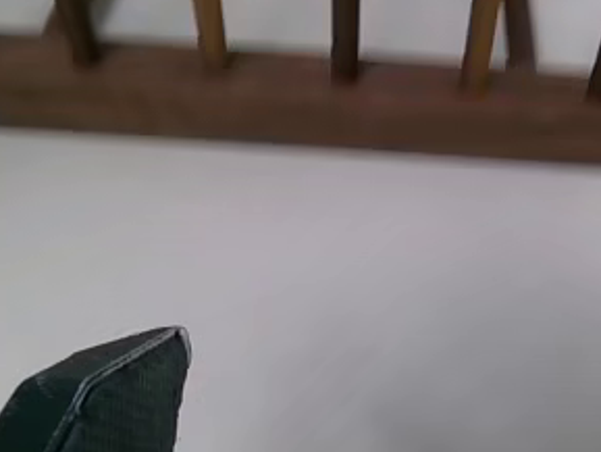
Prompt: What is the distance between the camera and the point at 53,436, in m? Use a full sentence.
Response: The picture puts the point at 53,436 at a depth of 0.070 metres.

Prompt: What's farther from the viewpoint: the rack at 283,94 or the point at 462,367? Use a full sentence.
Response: Given the rack at 283,94 and the point at 462,367, the farther one from the lens is the rack at 283,94.

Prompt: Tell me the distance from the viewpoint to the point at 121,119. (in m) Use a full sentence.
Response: The point at 121,119 appears at a camera distance of 0.242 metres.

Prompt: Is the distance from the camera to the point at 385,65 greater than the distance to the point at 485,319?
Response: Yes

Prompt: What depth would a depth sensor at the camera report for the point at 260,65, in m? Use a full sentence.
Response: In this image, the depth of the point at 260,65 is roughly 0.239 metres.

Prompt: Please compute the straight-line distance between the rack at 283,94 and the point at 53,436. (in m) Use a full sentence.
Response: The rack at 283,94 and the point at 53,436 sit about 0.169 metres from each other.

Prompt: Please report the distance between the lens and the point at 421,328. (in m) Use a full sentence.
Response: From the look of it, the point at 421,328 is 0.185 metres from the camera.

